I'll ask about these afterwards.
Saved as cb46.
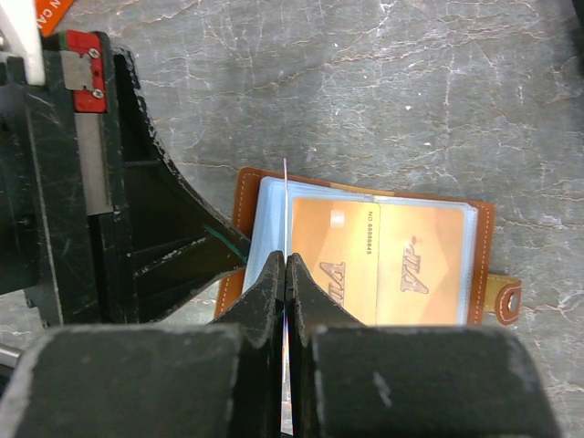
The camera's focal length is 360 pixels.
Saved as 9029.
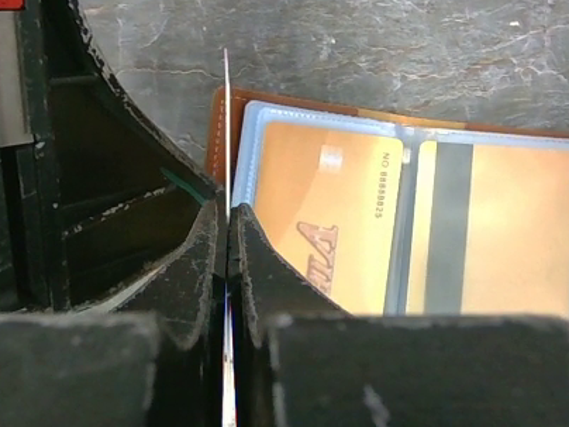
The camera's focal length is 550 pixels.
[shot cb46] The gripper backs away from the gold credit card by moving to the left.
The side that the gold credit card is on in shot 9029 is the right.
